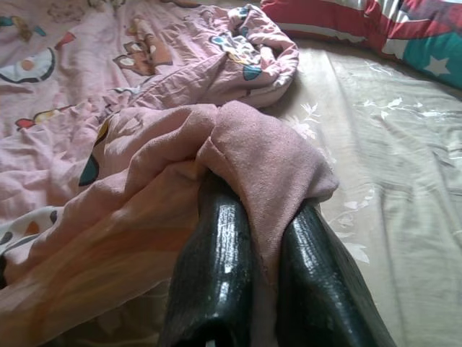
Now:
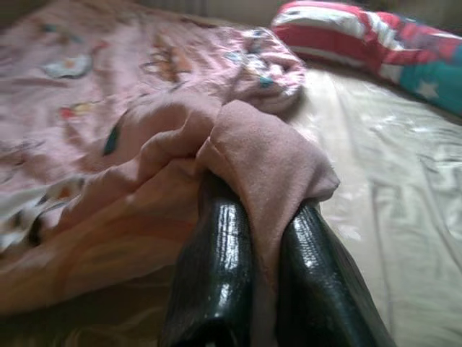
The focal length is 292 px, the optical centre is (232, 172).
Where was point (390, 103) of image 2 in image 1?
[396, 84]
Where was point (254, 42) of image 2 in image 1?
[241, 21]
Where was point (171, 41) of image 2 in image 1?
[148, 27]
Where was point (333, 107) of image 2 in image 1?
[332, 93]
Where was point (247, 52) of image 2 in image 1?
[234, 34]
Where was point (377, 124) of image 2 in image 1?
[382, 111]
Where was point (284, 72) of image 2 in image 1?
[275, 56]
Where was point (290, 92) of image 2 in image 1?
[283, 81]
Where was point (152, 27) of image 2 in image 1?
[127, 10]
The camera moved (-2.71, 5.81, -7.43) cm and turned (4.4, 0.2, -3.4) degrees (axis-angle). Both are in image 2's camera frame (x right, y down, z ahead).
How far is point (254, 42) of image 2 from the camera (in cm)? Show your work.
In image 1: (241, 21)
Lens distortion: small
Corrected for the turn = (241, 21) rotated by (-4.4, -0.2, 3.4) degrees = (248, 49)
Disparity in y = 49 - 42 = 7 px, too small to triangulate
Depth by eye ≈ 103.7 cm
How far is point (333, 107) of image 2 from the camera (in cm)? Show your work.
In image 1: (332, 93)
Lens distortion: small
Corrected for the turn = (332, 93) rotated by (-4.4, -0.2, 3.4) degrees = (333, 123)
Disparity in y = 123 - 107 = 16 px
Pixels from centre = 123 - 172 = -49 px
Depth = (focal length * move down - pixels from centre * move ahead) / disparity = (292 * 5.81 - (-49) * (-7.43)) / 16 = (1696.52 - 364.07) / 16 = 1332.45 / 16 = 83.3 cm
